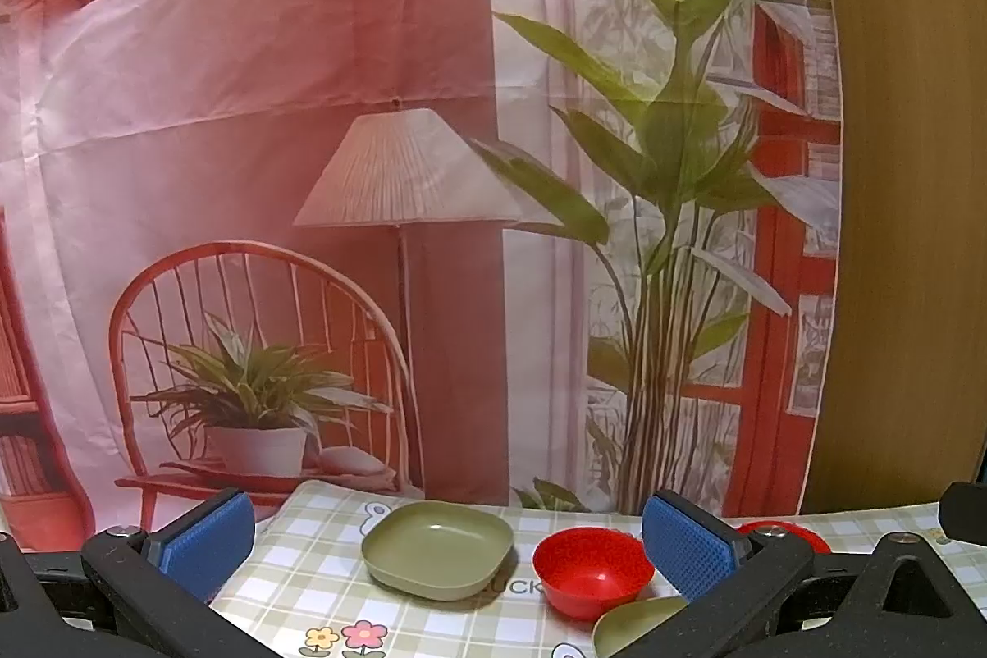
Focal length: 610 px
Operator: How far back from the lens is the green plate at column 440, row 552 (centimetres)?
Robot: 64 centimetres or so.
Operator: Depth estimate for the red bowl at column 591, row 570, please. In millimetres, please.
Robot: 585 millimetres or so.
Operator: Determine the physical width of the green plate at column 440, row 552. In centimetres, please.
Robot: About 14 centimetres.
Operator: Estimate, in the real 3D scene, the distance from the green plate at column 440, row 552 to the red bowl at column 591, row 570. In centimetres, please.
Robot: I'd say 16 centimetres.
